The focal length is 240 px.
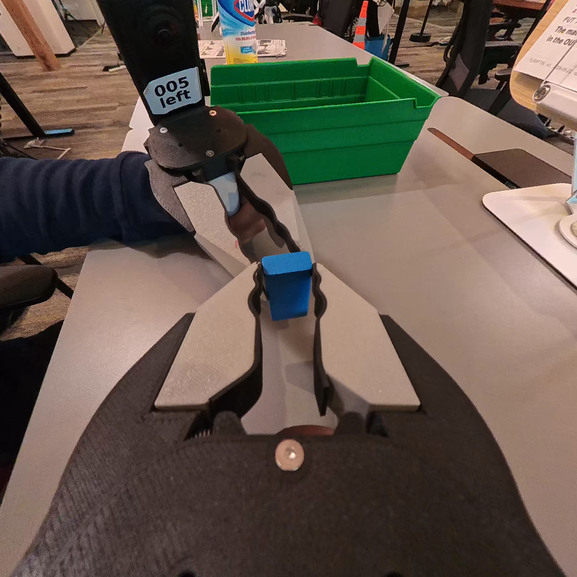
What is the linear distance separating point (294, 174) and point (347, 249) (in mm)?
149

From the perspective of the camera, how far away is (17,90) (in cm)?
299.0

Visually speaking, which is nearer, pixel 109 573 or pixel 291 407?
pixel 109 573

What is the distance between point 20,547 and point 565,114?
51.2 cm

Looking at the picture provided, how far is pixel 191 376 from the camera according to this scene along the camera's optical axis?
0.229 feet

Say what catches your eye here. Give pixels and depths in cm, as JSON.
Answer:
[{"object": "spray bottle", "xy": [238, 31], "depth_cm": 56.8}, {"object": "green bin", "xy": [328, 150], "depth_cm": 32.7}]

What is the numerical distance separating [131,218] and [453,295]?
14.21 inches

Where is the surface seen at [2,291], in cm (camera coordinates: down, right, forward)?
(0.4, -40.0, 33.8)

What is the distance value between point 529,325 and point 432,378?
0.24m

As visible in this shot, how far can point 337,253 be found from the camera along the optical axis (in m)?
0.28

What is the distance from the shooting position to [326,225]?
0.31m

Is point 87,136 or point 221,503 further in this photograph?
point 87,136

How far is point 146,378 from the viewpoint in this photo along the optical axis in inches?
2.72

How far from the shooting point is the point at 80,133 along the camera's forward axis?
2.27 metres

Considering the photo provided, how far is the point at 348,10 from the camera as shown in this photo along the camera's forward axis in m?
1.54

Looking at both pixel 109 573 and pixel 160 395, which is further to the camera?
pixel 160 395

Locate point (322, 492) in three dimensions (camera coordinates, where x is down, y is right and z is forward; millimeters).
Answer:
(38, 6, 45)

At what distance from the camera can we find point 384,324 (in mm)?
90
